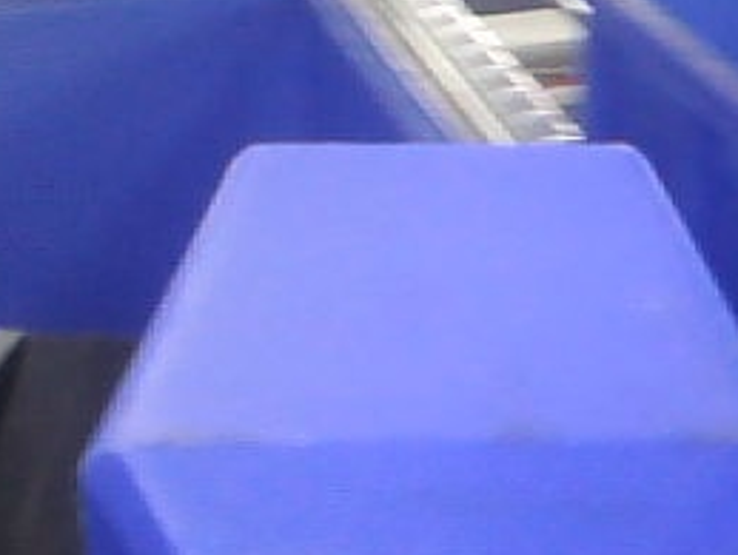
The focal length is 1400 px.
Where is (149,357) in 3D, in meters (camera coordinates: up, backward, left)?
(-0.005, -0.094, 0.014)

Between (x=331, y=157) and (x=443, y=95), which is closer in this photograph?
(x=331, y=157)

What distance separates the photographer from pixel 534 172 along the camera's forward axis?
0.123 meters

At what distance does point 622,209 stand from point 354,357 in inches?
1.32

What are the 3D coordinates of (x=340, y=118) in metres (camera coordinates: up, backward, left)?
(0.068, -0.597, 0.012)

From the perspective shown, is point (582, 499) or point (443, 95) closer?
point (582, 499)

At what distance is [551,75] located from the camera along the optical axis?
1.063 metres

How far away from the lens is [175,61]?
0.633 meters

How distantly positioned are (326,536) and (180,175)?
1.956 feet

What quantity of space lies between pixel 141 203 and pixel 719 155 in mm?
270

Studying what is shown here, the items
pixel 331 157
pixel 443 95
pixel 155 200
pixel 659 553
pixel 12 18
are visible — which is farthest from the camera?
pixel 443 95

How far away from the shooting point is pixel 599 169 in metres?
0.126

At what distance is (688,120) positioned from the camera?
0.576 m

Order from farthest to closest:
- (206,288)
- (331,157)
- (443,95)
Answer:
(443,95) → (331,157) → (206,288)

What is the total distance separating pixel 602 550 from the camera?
0.250 feet

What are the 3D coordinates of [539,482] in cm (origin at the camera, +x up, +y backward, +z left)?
(-1.1, -8.0, -1.0)

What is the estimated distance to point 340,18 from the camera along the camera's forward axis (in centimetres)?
60.2

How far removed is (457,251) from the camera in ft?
0.349

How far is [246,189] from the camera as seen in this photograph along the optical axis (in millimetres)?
121

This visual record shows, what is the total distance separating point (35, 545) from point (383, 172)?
0.153 feet

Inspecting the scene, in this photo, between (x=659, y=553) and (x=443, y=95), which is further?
(x=443, y=95)

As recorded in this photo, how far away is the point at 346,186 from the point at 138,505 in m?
0.047

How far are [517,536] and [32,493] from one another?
0.037m
